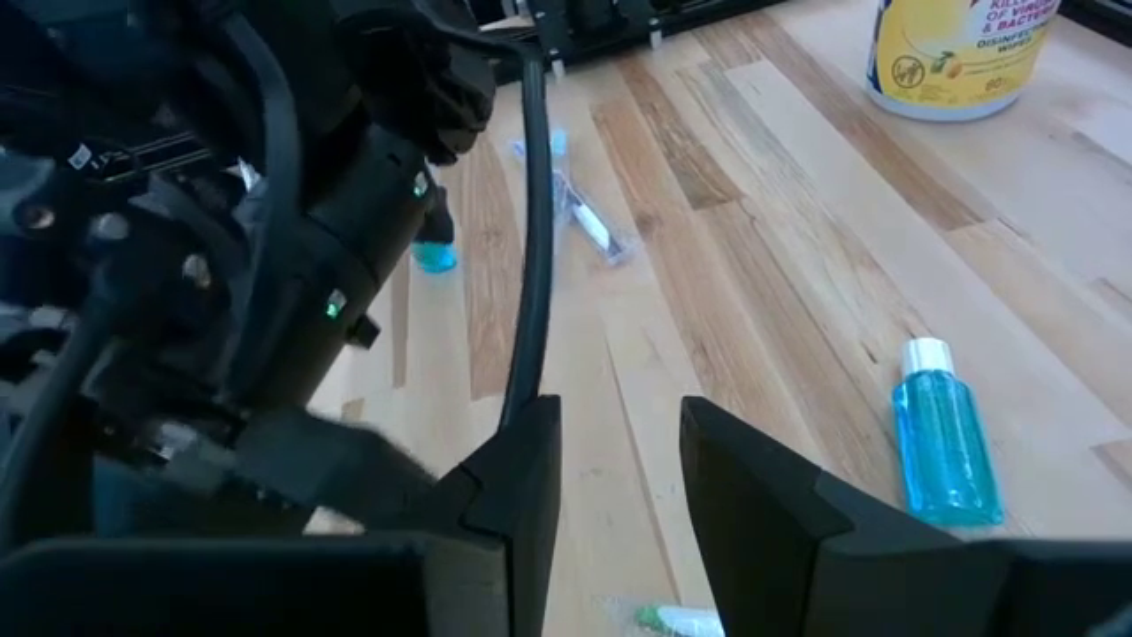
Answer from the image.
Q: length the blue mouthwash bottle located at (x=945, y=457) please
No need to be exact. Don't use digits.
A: nine centimetres
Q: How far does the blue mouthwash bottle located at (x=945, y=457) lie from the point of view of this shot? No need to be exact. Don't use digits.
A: twenty-five centimetres
